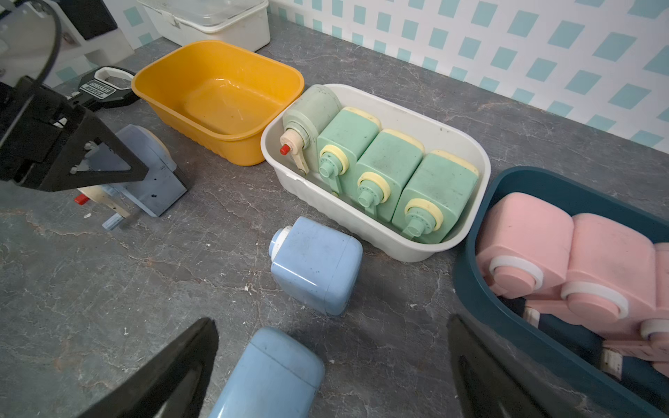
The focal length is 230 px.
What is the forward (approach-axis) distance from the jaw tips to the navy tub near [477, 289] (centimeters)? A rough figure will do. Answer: 8 centimetres.
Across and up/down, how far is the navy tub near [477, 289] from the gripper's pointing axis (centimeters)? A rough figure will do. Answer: Right 12 centimetres, down 6 centimetres.
